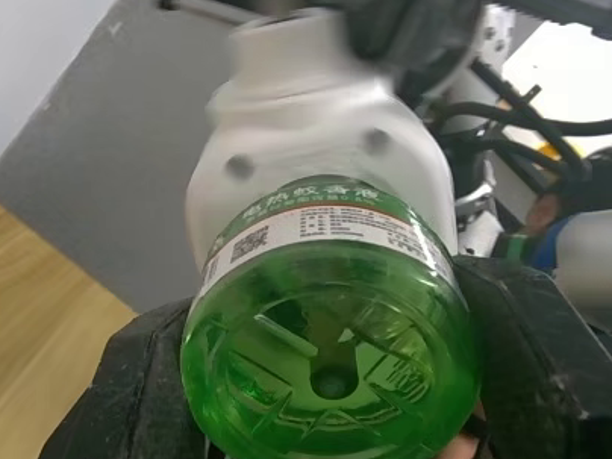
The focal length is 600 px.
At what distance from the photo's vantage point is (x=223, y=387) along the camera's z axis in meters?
0.083

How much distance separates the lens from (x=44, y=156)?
0.664 m

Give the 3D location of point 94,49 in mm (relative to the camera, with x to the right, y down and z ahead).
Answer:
(-223, -190, 629)

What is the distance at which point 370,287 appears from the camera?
7.9cm

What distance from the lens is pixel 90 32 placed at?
0.614 meters

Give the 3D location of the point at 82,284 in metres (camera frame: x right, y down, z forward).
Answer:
(-0.201, 0.049, 0.525)

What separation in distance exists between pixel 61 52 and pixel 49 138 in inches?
4.43

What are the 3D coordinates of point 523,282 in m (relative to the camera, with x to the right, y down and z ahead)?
(0.031, 0.008, 0.086)

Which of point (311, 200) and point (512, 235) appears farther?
point (512, 235)

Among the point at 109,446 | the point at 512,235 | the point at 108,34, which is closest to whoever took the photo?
the point at 109,446

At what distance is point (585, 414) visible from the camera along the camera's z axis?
0.060m

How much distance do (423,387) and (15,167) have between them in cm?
68.2

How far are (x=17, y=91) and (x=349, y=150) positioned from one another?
530 millimetres

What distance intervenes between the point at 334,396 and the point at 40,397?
363mm

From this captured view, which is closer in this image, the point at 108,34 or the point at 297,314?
the point at 297,314

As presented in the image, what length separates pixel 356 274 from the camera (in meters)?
0.079

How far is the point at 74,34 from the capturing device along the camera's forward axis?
1.922 feet

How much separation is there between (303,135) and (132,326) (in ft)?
0.204

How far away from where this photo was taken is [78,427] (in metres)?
0.065

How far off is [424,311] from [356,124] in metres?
0.064

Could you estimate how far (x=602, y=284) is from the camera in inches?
11.20

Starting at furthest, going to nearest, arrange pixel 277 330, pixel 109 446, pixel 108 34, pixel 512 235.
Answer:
pixel 108 34 > pixel 512 235 > pixel 277 330 > pixel 109 446

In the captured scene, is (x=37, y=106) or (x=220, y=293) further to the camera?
(x=37, y=106)
